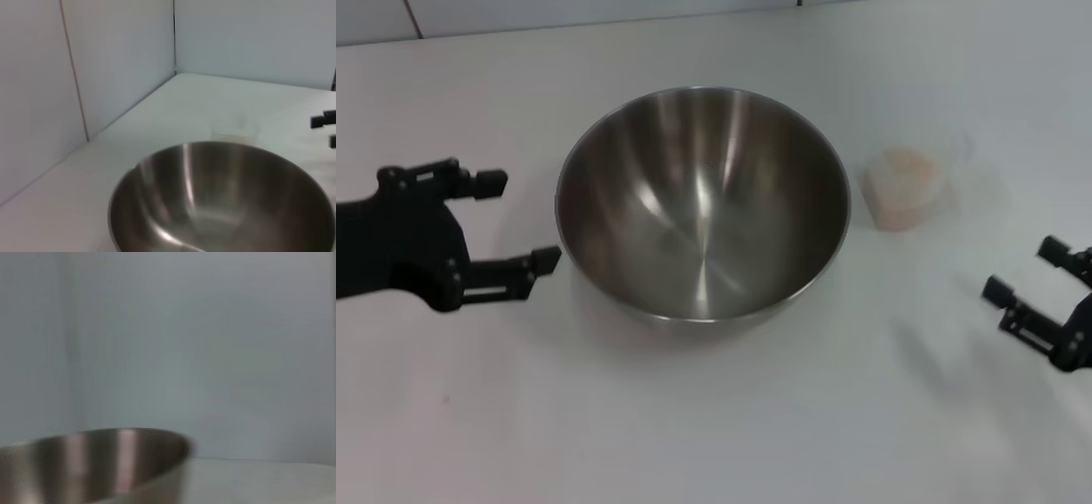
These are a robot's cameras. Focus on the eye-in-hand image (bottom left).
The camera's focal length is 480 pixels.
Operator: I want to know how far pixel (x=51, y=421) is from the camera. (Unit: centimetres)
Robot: 76.8 centimetres
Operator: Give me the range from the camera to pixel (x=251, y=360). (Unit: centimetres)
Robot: 61.1 centimetres
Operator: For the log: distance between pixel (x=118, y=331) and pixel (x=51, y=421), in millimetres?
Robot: 192 millimetres
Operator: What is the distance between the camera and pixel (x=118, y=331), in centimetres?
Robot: 68.8 centimetres
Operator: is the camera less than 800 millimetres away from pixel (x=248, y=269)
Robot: Yes
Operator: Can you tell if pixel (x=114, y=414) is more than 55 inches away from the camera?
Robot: No
